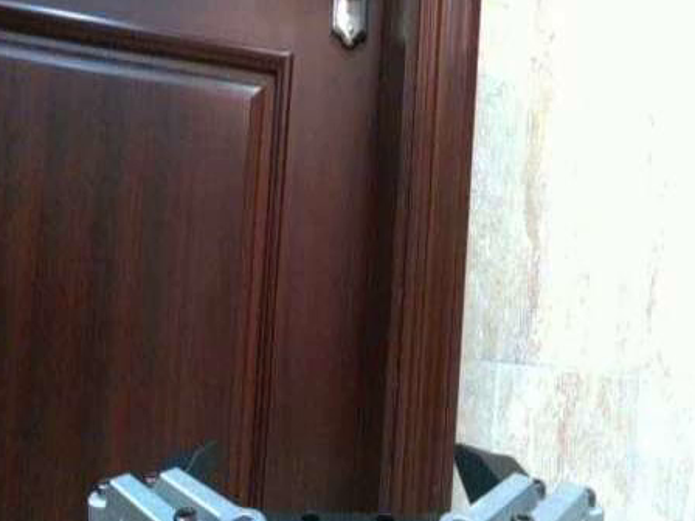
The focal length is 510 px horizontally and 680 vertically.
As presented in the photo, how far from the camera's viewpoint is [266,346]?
59.8cm

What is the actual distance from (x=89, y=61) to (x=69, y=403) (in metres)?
0.29

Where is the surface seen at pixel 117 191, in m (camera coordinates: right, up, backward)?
(-0.262, 0.059, -0.563)

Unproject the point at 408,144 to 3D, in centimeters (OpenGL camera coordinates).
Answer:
(6.3, 9.1, -54.9)

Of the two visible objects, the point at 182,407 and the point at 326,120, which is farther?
the point at 326,120

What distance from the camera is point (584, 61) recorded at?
0.60 metres

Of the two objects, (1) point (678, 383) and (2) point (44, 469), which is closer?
(2) point (44, 469)

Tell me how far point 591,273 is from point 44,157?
620mm

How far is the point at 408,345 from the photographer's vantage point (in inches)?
20.85

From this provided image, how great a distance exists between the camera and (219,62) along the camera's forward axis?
0.60m

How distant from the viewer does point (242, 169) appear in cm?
59.9

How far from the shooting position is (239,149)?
23.59 inches

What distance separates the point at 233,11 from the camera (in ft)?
1.98

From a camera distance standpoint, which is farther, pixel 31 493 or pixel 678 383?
pixel 678 383

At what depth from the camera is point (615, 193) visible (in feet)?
1.98

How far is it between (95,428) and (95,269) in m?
0.14

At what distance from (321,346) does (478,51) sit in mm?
304

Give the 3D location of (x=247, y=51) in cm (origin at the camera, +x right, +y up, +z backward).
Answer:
(-12.0, 18.5, -60.5)

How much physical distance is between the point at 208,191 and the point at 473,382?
1.113 feet

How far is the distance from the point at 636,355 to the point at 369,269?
31.3 centimetres

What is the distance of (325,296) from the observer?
61.6 cm
